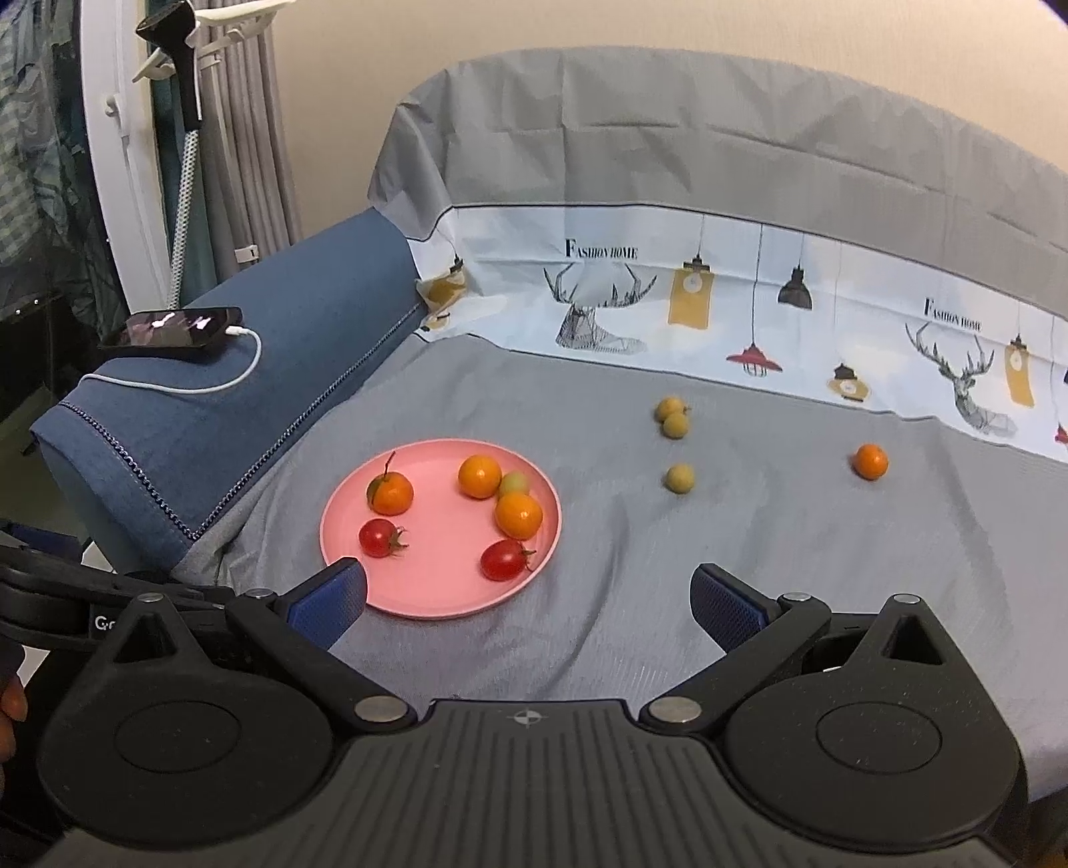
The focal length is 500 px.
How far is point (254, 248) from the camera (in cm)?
79.8
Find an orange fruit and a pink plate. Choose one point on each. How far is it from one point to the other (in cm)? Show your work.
Orange fruit: pixel (517, 513), depth ≈ 39.7 cm
Pink plate: pixel (432, 579), depth ≈ 37.4 cm
Difference in the image plane ≈ 8.2 cm
Depth difference = 39.7 - 37.4 = 2.3 cm
Distance = √(difference in the image plane² + depth difference²) = √(8.2² + 2.3²) = 8.5 cm
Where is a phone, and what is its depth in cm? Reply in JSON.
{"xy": [194, 332], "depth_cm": 37.4}
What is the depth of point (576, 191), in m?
0.679
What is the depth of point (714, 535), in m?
0.403
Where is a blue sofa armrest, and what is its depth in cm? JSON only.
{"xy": [150, 468], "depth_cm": 30.8}
